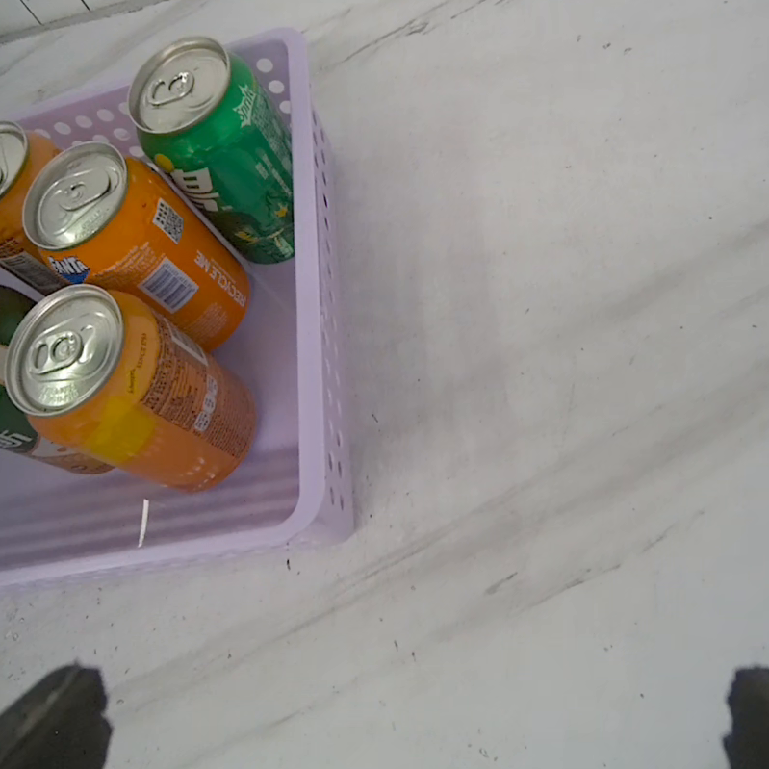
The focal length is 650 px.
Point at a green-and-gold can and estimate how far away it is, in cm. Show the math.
Location: (212, 127)
Edges: (183, 192), (275, 108)
Size in pixels = √((275 - 183)² + (192 - 108)²) = 125 px
Physical size ≈ 6.0 cm
Depth = focal length · physical size / size in pixels = 650 · 6.0 / 125 = 31.2 cm
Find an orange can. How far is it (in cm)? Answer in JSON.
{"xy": [115, 231], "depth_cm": 28.9}
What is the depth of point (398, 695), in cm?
29.2
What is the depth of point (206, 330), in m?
0.36
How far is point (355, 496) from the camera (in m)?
0.33
